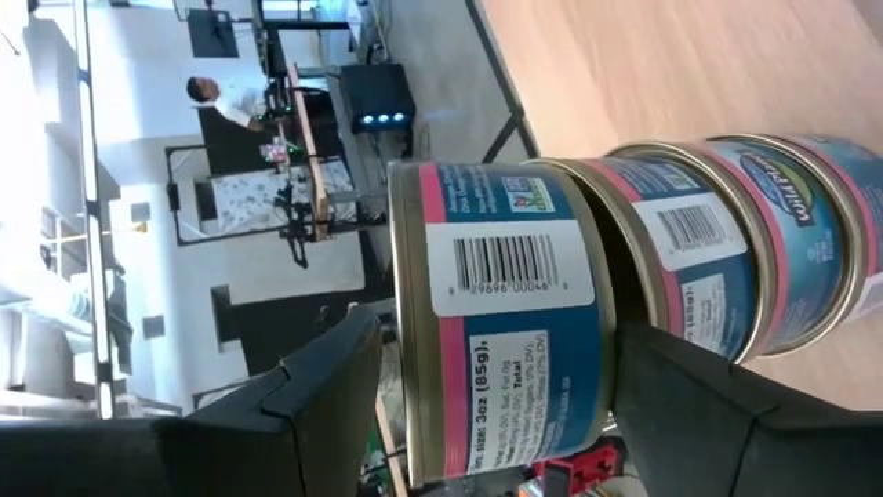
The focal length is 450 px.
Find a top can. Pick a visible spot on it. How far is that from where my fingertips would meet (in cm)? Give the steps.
Where the fingertips would meet: pixel (487, 330), depth ≈ 11.0 cm
Top can: pixel (498, 318), depth ≈ 8.6 cm
Ahead = object depth - fingertip depth = 8.6 - 11.0 = -2.4 cm
Right of the fingertips ≈ 0.0 cm
Down from the fingertips ≈ -0.6 cm
Distance = sqrt(ahead^2 + right^2 + down^2) = sqrt((-2.4)^2 + 0.0^2 + (-0.6)^2) = 2.5 cm
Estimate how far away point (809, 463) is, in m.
0.050
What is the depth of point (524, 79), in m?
0.337
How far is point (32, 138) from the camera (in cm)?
304.0
